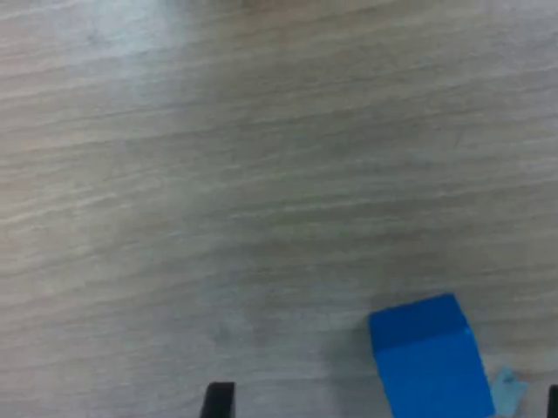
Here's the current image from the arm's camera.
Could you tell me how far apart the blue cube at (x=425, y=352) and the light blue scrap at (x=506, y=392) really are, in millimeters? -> Around 45 mm.
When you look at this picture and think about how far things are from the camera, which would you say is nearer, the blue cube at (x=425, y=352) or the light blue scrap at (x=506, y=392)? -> The blue cube.
